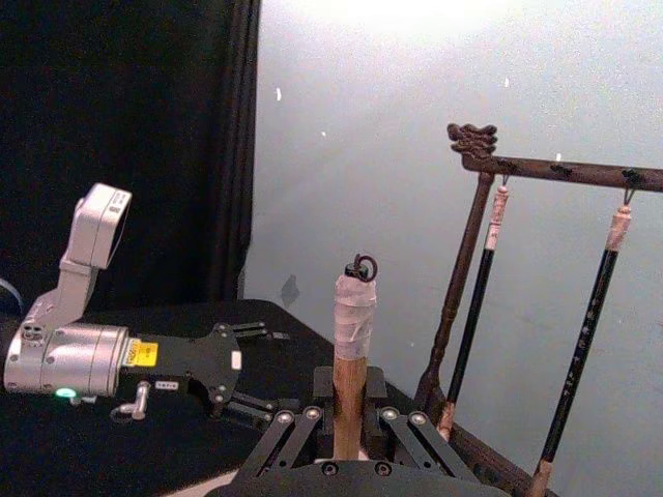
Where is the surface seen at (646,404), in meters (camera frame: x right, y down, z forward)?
(0.298, 0.146, 0.379)

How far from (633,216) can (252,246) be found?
0.769m

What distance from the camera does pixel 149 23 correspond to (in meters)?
0.811

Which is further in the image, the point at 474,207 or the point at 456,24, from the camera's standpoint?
the point at 456,24

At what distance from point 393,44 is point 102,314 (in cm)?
69.8

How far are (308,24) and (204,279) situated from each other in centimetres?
60.5

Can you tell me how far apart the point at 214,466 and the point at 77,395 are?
168 millimetres

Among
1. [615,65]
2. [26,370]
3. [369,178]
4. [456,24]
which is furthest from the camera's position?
[369,178]

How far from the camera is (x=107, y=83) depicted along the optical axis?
2.574 feet

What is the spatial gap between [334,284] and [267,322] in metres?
0.158

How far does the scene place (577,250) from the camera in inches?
16.64

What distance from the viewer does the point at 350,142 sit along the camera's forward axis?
0.701 m

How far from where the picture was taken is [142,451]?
428 millimetres

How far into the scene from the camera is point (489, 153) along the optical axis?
335mm

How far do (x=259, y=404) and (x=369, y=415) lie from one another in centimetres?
22.2

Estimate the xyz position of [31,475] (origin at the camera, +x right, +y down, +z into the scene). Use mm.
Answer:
(-286, 218, 389)

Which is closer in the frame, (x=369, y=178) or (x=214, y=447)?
(x=214, y=447)

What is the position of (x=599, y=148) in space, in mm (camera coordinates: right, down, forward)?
(271, -101, 406)

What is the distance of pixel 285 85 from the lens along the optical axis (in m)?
0.858

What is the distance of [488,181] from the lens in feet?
1.091

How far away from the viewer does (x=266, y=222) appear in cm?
92.6

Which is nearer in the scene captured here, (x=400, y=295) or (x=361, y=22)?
(x=400, y=295)

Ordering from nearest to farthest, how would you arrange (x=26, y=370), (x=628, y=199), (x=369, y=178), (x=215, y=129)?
(x=628, y=199) → (x=26, y=370) → (x=369, y=178) → (x=215, y=129)
